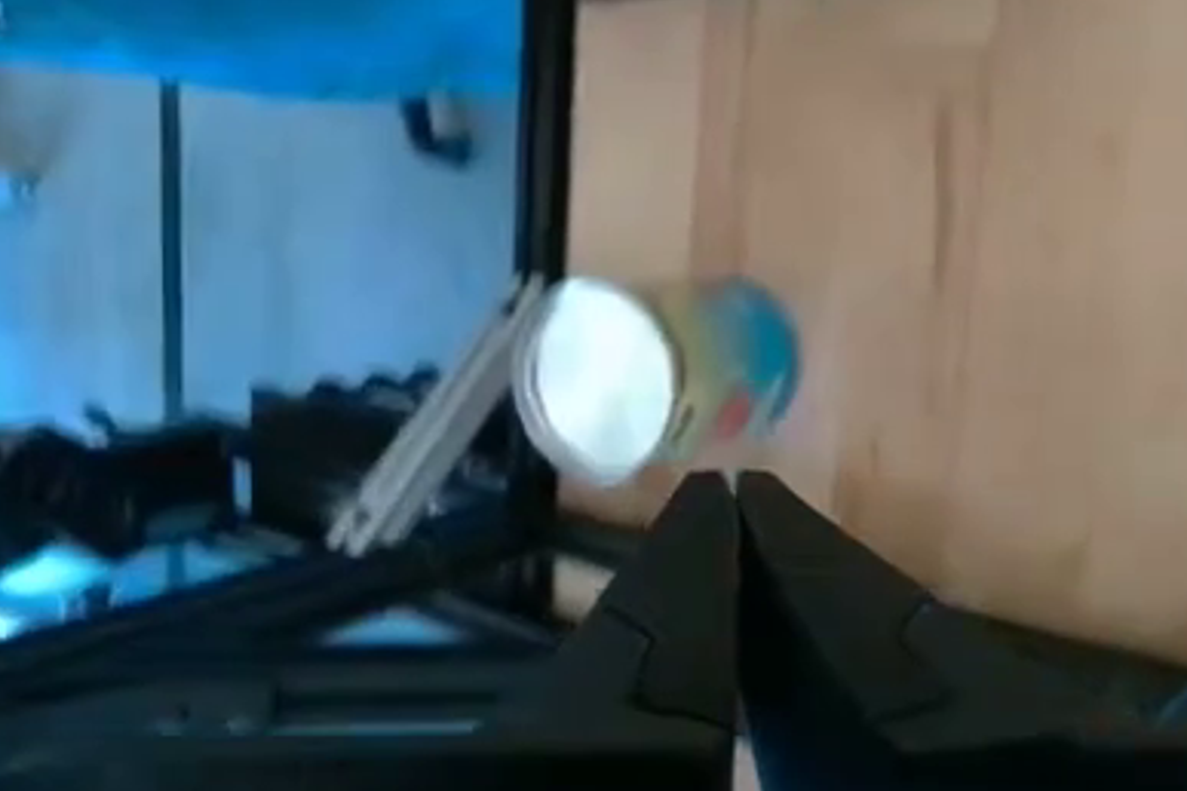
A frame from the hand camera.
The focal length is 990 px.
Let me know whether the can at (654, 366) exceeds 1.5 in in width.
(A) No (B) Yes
B
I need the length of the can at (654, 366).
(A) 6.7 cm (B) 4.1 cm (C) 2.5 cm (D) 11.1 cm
D
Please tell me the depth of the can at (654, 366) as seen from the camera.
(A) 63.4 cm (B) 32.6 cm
B
